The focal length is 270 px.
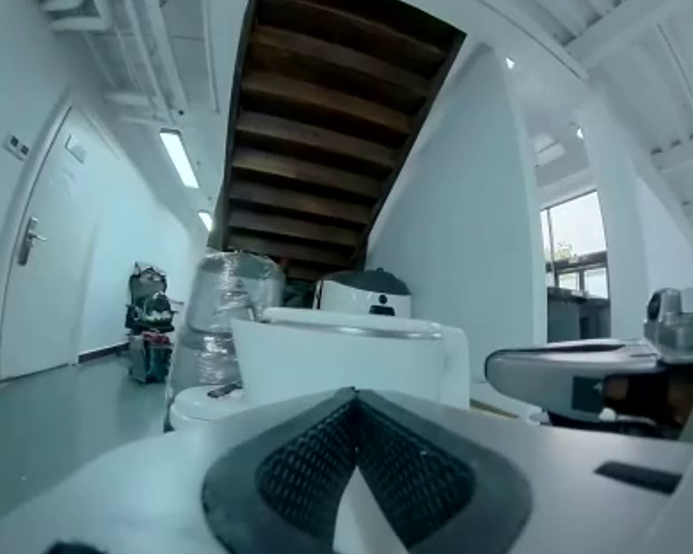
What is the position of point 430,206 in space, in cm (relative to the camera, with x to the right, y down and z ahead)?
(58.1, -48.0, 175.0)

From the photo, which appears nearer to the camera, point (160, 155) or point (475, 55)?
point (475, 55)

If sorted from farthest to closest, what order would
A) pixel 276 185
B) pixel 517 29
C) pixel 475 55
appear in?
pixel 276 185, pixel 475 55, pixel 517 29

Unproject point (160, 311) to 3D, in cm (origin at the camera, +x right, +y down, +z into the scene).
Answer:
(-243.2, 48.8, 314.9)

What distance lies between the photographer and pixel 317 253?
2.595m

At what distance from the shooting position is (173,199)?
12.766ft

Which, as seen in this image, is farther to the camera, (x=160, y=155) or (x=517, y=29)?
(x=160, y=155)

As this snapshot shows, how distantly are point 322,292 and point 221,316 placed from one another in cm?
61.3

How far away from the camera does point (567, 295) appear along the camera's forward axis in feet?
4.100

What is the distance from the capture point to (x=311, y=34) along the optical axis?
127.4 centimetres

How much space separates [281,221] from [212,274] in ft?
3.611

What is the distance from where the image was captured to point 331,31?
1241mm

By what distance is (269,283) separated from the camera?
4.834 feet

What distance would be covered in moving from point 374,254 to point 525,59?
201.6 centimetres

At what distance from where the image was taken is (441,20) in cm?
116.2

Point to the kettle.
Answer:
(354, 345)

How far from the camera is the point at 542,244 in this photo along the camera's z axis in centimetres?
100.1

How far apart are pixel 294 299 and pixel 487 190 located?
5.624ft
